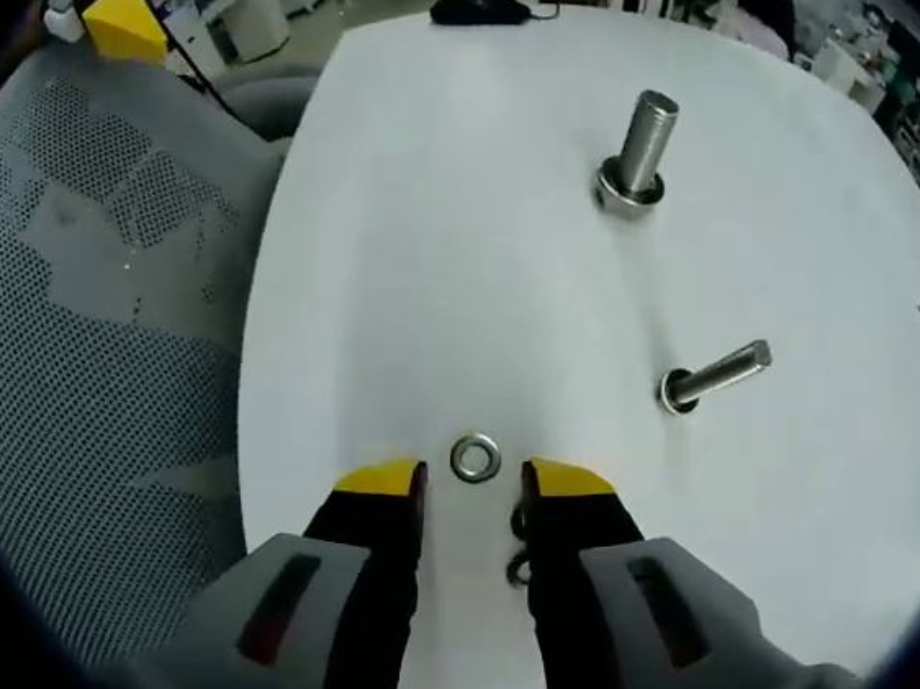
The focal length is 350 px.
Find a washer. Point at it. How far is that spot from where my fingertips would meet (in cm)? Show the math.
Where the fingertips would meet: pixel (491, 450), depth ≈ 12.8 cm
Washer: pixel (475, 457), depth ≈ 12.4 cm
Forward = object depth − fingertip depth = 12.4 − 12.8 = -0.4 cm
Right of the fingertips ≈ -0.6 cm
Down from the fingertips ≈ 0.1 cm
Distance = √(forward² + right² + down²) = √((-0.4)² + (-0.6)² + 0.1²) = 0.7 cm
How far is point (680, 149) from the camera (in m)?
0.180
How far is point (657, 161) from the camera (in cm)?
13.1
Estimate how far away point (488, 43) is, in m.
0.257
